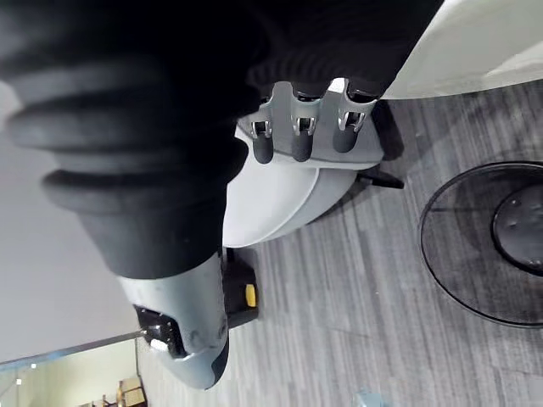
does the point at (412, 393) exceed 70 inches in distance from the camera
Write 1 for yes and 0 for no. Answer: 0
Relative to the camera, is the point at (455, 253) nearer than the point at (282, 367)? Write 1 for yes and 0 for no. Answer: 1
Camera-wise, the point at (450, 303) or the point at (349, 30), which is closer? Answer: The point at (349, 30), by the look of it.
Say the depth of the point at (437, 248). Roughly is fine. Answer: It's roughly 25 inches from the lens.
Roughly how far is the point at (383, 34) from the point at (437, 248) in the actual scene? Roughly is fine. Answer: approx 28 inches
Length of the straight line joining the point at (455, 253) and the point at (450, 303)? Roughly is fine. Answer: Somewhere around 5 inches.
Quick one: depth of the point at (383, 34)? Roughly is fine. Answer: Looks like 3 inches.
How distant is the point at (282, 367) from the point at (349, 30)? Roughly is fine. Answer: Roughly 56 inches.
